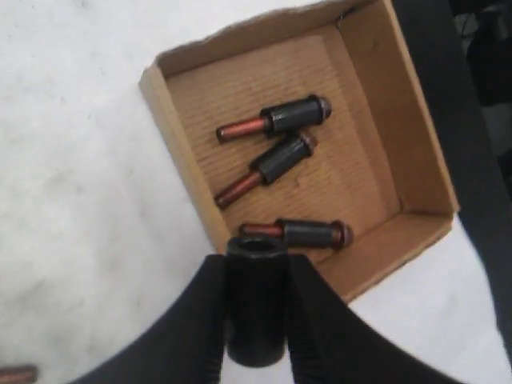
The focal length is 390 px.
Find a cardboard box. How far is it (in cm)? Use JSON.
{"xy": [376, 174], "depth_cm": 28.3}
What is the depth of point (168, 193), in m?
0.221
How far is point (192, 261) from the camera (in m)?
0.228
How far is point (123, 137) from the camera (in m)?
0.210
